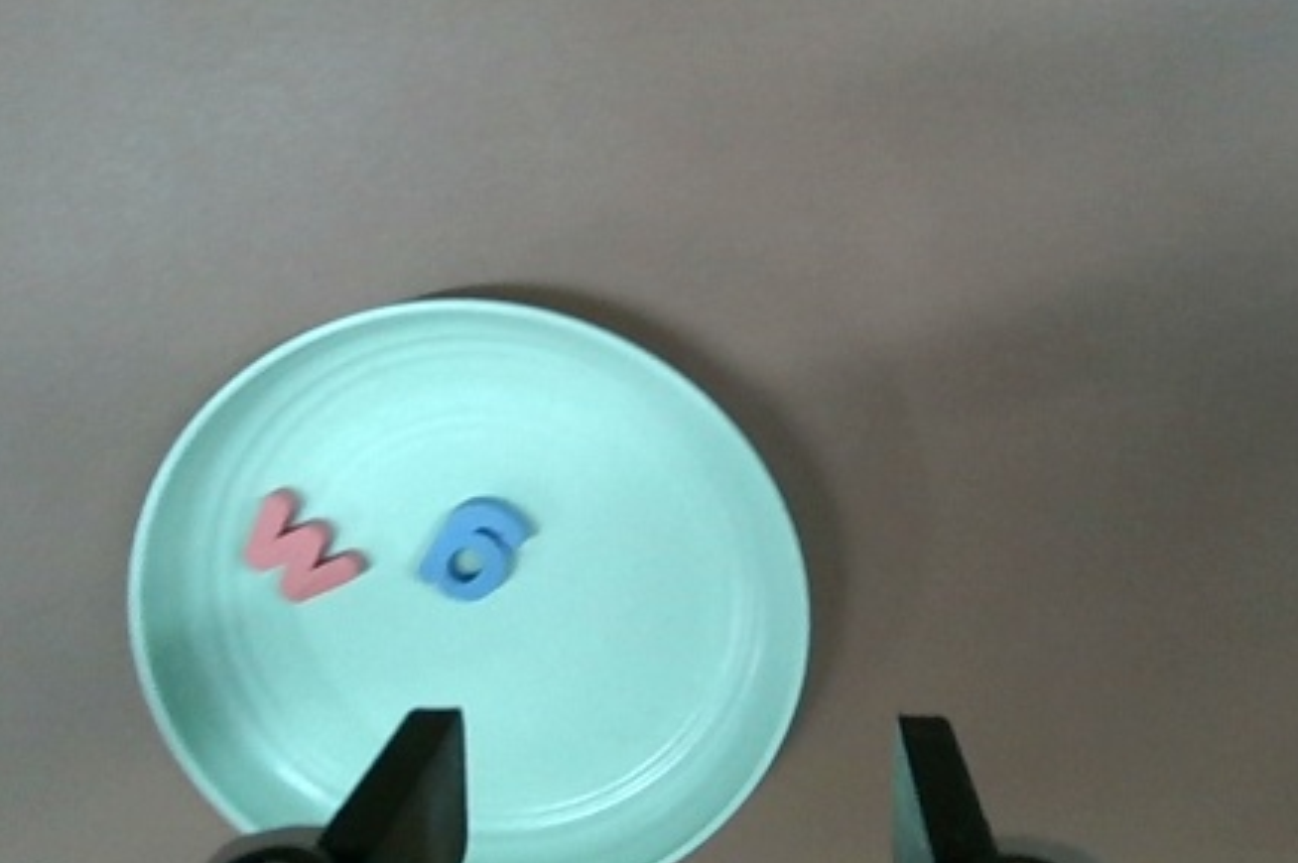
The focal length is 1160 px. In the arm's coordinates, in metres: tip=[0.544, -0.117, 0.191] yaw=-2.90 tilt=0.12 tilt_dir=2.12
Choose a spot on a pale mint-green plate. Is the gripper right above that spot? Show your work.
Pale mint-green plate: at (650, 772)
Where the gripper would land: (692, 450)
Gap right in the picture ≈ -0.018 m
Gap up in the picture ≈ -0.110 m
Picture right, in the arm's axes = (cos(yaw), sin(yaw)) = (cos(-2.90), sin(-2.90)) = (-0.971, -0.239)
Picture up, in the arm's axes = (-sin(yaw), cos(yaw)) = (0.239, -0.971)
Move = gap right * picture right + gap up * picture up = -0.018 * (-0.971, -0.239) + (-0.110) * (0.239, -0.971) = (-0.009, 0.111) m
Target = tip + move = (0.544, -0.117) + (-0.009, 0.111) = (0.535, -0.006) m
Length of the move = sqrt((-0.009)^2 + 0.111^2) = 0.111 m
Lined up (within 0.02 m)? 0.111 >= 0.02, so no
